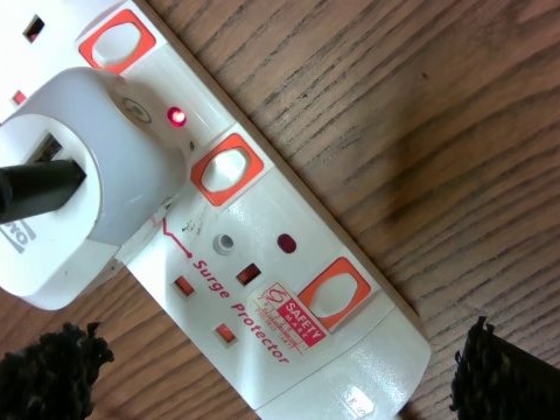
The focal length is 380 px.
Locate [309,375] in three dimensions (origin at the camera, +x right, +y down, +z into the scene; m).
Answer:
(0.010, 0.057, 0.129)

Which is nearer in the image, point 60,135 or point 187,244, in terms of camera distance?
point 60,135

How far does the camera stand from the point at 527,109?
12.4 centimetres

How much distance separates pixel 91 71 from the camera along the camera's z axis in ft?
0.320

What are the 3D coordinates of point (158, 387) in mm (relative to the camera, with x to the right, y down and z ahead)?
(-57, 84, 178)

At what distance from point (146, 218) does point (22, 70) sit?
76 millimetres

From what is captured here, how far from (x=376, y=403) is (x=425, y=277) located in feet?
0.157

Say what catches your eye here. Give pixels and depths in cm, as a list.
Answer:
- socket (259,268): 12.7 cm
- white adapter (74,210): 9.5 cm
- small red light (177,114): 12.2 cm

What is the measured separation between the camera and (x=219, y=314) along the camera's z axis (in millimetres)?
133

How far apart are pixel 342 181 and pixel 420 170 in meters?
0.028

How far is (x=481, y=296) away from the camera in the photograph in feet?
0.456

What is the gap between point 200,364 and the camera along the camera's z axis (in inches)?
6.70

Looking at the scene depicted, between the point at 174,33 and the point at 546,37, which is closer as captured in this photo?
the point at 546,37

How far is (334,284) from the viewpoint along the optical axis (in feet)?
0.408

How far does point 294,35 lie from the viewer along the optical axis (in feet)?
0.437

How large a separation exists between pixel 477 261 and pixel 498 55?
0.071 m

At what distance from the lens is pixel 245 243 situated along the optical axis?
0.413 ft
